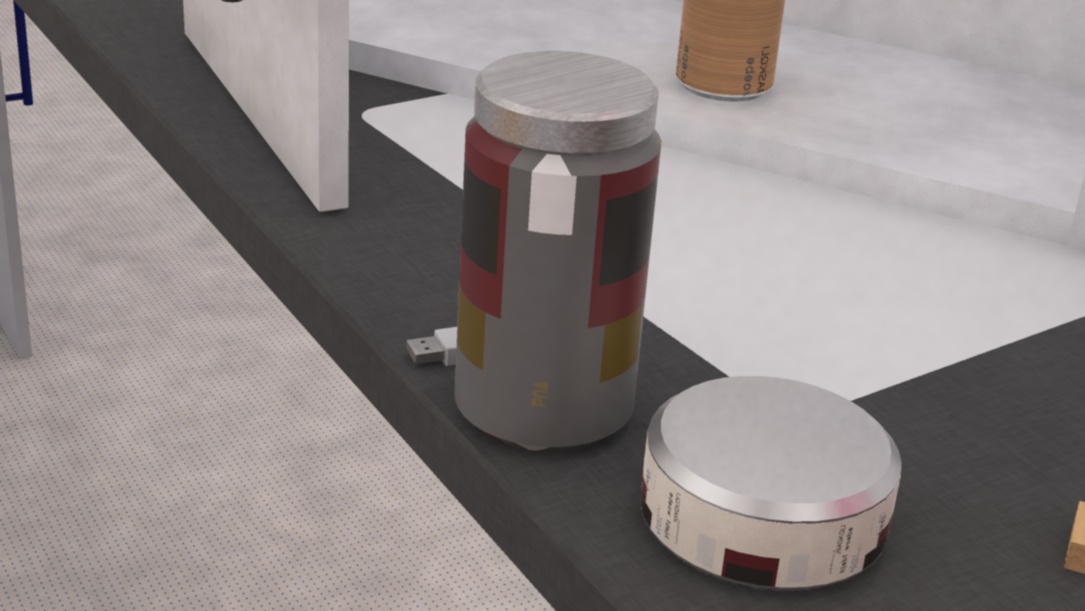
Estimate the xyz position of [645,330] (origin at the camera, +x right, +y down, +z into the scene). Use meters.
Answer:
(0.043, 0.010, 0.670)

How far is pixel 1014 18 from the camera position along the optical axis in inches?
35.94

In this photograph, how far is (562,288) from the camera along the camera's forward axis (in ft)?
1.797

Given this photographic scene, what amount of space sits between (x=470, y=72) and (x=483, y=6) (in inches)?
4.19

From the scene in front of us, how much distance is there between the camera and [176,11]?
3.218ft

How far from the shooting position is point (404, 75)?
89.8 cm

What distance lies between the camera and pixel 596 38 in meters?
0.932

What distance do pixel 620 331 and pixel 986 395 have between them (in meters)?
0.168

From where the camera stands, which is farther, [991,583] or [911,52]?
[911,52]

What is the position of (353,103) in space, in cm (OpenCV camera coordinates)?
(-10.2, -10.8, 86.9)

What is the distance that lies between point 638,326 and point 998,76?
42.9cm

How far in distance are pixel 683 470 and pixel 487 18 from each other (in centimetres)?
49.1

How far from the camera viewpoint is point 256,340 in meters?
1.961

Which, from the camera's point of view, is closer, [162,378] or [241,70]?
[241,70]

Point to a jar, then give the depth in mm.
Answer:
(555,247), 540 mm

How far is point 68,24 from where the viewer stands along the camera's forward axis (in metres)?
0.955

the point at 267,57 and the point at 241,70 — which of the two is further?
the point at 241,70

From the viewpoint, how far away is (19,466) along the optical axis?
170.2 cm
